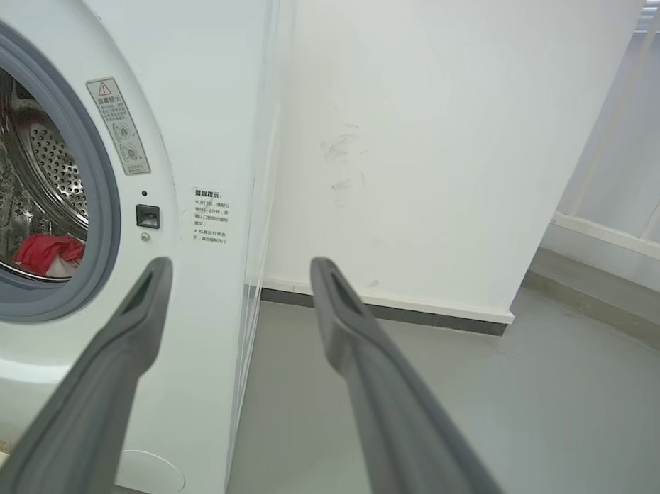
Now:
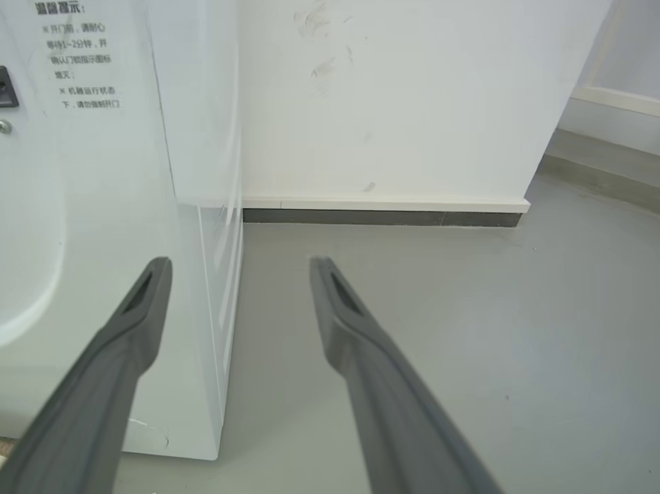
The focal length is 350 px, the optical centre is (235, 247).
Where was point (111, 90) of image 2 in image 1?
[223, 234]
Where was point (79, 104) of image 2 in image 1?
[202, 238]
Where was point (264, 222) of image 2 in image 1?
[278, 302]
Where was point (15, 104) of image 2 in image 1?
[157, 227]
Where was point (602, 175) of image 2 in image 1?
[584, 297]
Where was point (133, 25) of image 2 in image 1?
[245, 207]
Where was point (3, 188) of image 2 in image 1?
[127, 270]
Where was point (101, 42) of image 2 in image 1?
[225, 212]
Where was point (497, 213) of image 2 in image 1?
[485, 321]
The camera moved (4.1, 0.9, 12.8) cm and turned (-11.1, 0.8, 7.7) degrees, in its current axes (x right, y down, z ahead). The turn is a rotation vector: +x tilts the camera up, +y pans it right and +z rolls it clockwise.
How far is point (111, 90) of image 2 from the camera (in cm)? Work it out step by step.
Match in image 1: (223, 234)
Lens distortion: small
Without the rotation = (223, 234) rotated by (11.1, -0.8, -7.7) degrees = (211, 167)
Shift in x = 211 - 111 = 100 px
Pixels from centre = 211 - 235 = -24 px
Depth = (focal length · move right - pixels from centre · move ahead) / shift = (350 · 4.1 - (-24) · 12.8) / 100 = (1435 - (-307.2)) / 100 = 1742.2 / 100 = 17.4 cm
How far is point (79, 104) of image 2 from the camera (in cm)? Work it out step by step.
Match in image 1: (202, 238)
Lens distortion: small
Without the rotation = (202, 238) rotated by (11.1, -0.8, -7.7) degrees = (191, 174)
Shift in x = 191 - 79 = 112 px
Pixels from centre = 191 - 235 = -44 px
Depth = (focal length · move right - pixels from centre · move ahead) / shift = (350 · 4.1 - (-44) · 12.8) / 112 = (1435 - (-563.2)) / 112 = 1998.2 / 112 = 17.8 cm
